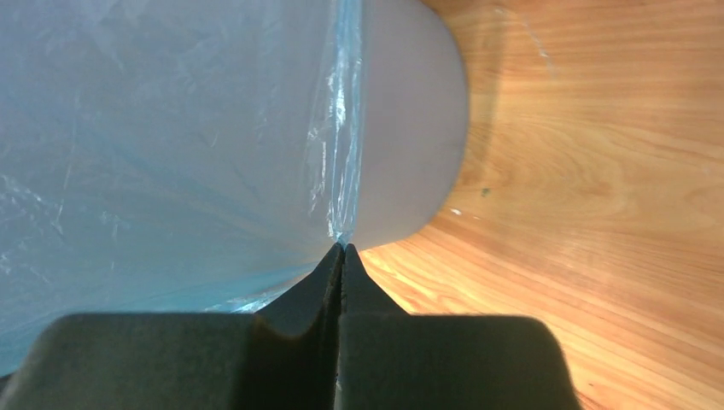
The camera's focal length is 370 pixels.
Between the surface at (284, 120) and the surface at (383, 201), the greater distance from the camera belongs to the surface at (383, 201).
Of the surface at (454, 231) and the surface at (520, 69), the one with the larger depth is the surface at (454, 231).
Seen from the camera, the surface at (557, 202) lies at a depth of 18.8 centimetres.
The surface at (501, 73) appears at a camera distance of 20.8 centimetres.
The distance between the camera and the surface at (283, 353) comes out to 4.4 centimetres.
